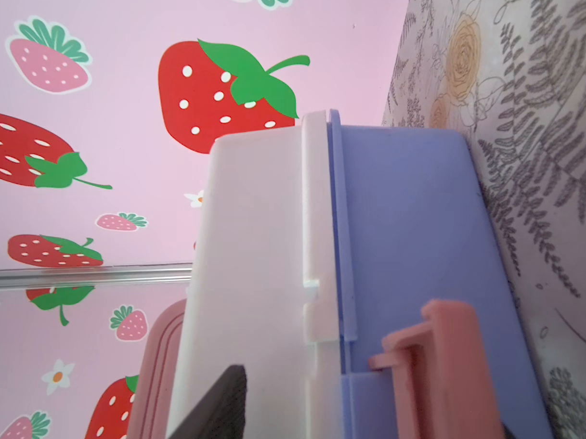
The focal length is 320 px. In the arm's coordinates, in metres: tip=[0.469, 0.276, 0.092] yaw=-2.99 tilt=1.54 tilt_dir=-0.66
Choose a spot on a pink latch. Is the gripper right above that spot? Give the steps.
Pink latch: pixel (450, 428)
Going straight down, the gripper lands at: (360, 383)
Offset right in the picture: about 0.041 m
Offset up in the picture: about -0.001 m
Picture right, in the arm's axes = (cos(yaw), sin(yaw)) = (cos(-2.99), sin(-2.99)) = (-0.989, -0.151)
Picture up, in the arm's axes = (-sin(yaw), cos(yaw)) = (0.151, -0.989)
Move = offset right * picture right + offset up * picture up = 0.041 * (-0.989, -0.151) + (-0.001) * (0.151, -0.989) = (-0.041, -0.005) m
Goal = tip + move = (0.469, 0.276) + (-0.041, -0.005) = (0.428, 0.271) m
Length of the move = sqrt((-0.041)^2 + (-0.005)^2) = 0.041 m
Lined up (within 0.02 m)? 0.041 >= 0.02, so no
